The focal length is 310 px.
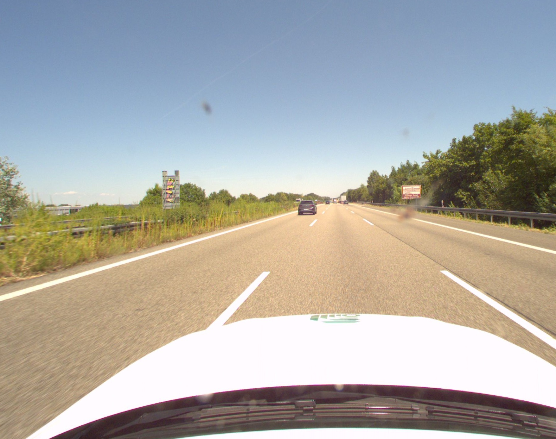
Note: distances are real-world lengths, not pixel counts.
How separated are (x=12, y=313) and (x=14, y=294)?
1321mm

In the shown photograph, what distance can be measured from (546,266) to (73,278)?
9937mm

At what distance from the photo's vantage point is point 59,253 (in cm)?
912

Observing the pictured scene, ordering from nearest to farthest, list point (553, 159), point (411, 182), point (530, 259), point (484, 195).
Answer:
point (530, 259), point (553, 159), point (484, 195), point (411, 182)

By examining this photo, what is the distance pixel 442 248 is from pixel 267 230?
9245 millimetres

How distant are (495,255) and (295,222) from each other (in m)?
15.3

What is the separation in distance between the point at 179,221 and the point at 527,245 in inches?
583

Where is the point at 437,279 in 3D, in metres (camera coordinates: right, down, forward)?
(3.00, 1.11, 5.41)

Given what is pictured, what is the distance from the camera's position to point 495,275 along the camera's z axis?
5442 millimetres

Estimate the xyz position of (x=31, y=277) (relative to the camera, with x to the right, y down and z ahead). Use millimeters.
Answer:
(-5002, 1145, 7505)

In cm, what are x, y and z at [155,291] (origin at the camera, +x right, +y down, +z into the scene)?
(-204, 121, 586)

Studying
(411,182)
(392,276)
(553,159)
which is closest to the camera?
(392,276)

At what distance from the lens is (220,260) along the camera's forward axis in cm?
829

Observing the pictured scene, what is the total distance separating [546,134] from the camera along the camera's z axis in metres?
15.4

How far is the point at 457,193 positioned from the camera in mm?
28673

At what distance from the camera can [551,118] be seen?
50.8 feet

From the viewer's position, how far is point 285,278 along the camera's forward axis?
617cm

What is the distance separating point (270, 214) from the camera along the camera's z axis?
32.3m

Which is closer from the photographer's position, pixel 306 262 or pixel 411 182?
pixel 306 262

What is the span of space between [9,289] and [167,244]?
5.60 metres

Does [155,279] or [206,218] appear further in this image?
[206,218]

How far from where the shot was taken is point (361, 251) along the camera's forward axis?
8628 millimetres

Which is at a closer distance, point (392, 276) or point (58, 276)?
point (392, 276)
